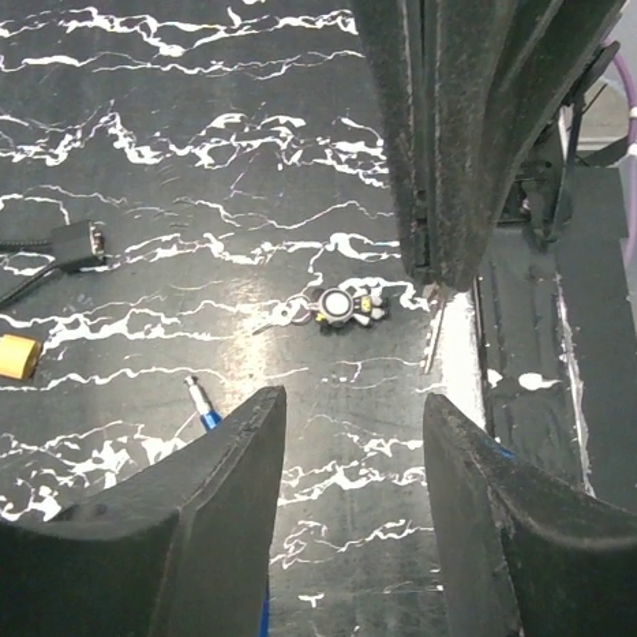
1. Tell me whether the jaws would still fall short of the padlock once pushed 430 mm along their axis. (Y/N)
N
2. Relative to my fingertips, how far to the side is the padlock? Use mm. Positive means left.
254
